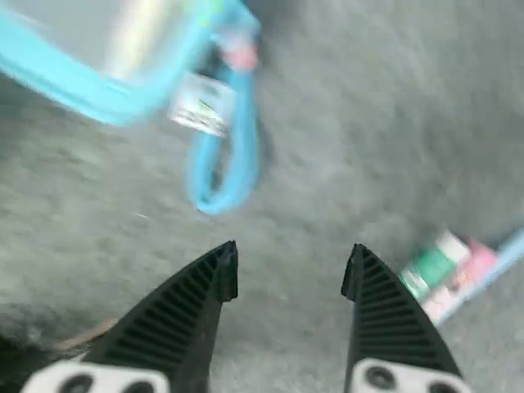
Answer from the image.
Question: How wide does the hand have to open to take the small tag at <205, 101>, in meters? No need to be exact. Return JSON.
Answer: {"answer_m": 0.03}

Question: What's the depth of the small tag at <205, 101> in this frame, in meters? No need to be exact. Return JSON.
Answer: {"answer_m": 0.22}

